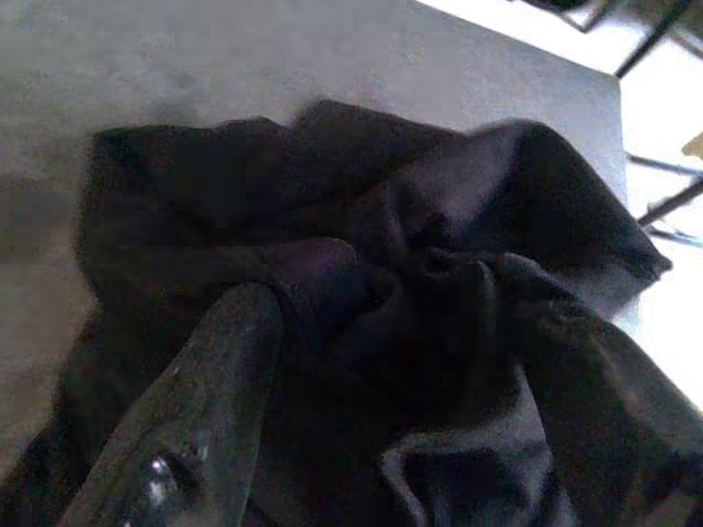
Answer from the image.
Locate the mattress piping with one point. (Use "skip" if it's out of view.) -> skip
